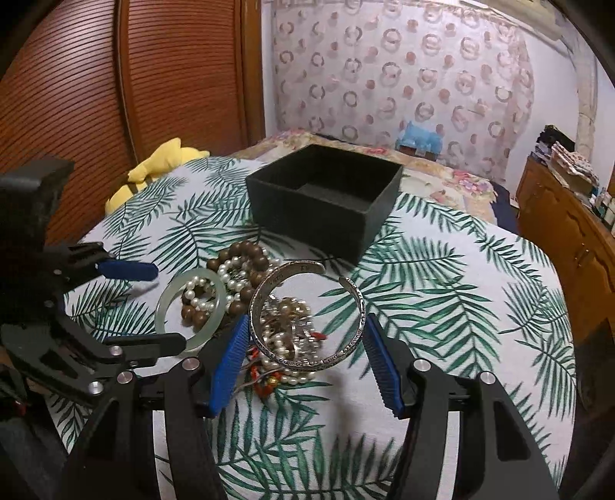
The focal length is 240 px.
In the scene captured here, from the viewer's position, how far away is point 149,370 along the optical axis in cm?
13.9

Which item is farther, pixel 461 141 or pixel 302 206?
pixel 461 141

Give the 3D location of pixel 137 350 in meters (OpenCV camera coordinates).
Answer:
(-0.096, 0.052, 0.103)

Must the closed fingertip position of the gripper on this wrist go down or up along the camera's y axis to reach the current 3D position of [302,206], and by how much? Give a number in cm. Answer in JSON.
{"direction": "up", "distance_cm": 8.3}

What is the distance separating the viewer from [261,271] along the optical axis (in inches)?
7.11

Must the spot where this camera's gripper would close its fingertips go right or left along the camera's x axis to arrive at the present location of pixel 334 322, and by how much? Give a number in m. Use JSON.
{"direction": "right", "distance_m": 0.020}

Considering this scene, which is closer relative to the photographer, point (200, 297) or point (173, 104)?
point (200, 297)

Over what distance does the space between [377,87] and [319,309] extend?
2.068 m

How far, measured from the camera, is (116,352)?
0.288ft

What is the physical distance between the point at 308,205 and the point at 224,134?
48.57 inches

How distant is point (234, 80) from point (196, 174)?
1078mm

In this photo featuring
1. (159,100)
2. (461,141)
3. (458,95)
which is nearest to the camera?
(159,100)

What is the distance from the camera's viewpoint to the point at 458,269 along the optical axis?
205 mm

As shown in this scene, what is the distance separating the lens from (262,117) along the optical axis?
81.96 inches

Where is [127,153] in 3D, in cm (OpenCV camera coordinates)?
(-74.3, -44.2, 69.9)

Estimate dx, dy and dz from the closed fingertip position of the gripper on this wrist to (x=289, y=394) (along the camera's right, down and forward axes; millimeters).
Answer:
(-12, 50, 6)

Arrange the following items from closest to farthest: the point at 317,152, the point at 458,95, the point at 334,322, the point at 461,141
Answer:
the point at 334,322 → the point at 317,152 → the point at 458,95 → the point at 461,141

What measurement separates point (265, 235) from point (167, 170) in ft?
1.946

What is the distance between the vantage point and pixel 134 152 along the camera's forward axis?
2.346 ft

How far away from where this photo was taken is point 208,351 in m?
0.085

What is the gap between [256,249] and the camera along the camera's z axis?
19.0 centimetres

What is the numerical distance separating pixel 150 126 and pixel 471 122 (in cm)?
214.1

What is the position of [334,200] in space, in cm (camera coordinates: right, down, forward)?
(3.7, -7.5, 29.5)

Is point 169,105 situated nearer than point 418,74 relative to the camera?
Yes

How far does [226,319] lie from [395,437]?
0.144m

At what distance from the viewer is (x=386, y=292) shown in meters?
0.191

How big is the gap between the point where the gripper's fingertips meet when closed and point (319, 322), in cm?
4.6
